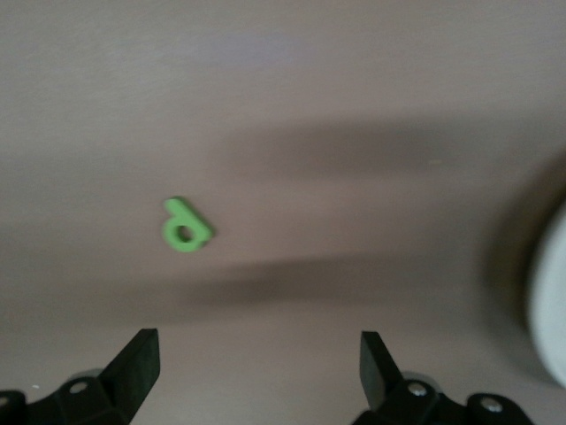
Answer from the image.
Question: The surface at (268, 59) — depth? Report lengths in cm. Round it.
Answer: 18 cm.

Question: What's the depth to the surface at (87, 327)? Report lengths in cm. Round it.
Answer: I'd say 24 cm.

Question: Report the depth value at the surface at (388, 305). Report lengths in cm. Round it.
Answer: Maybe 23 cm.

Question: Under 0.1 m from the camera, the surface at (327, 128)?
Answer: No.

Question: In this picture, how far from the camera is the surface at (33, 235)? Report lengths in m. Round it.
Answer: Estimated at 0.22 m.

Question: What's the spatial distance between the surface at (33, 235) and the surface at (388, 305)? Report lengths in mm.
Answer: Around 235 mm.

